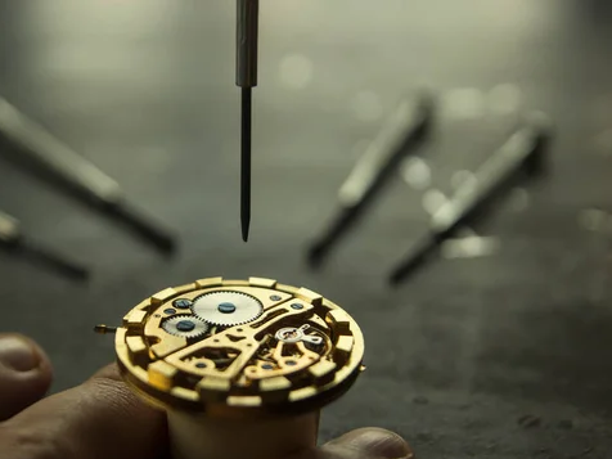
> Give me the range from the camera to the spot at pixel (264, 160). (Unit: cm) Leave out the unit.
32.2
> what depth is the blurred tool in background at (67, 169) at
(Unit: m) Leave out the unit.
0.308
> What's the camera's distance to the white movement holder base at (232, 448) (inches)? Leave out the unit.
7.1
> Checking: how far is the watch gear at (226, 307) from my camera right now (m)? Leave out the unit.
0.190
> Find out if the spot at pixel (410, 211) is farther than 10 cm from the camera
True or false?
True
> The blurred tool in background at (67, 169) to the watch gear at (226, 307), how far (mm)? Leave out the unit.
127
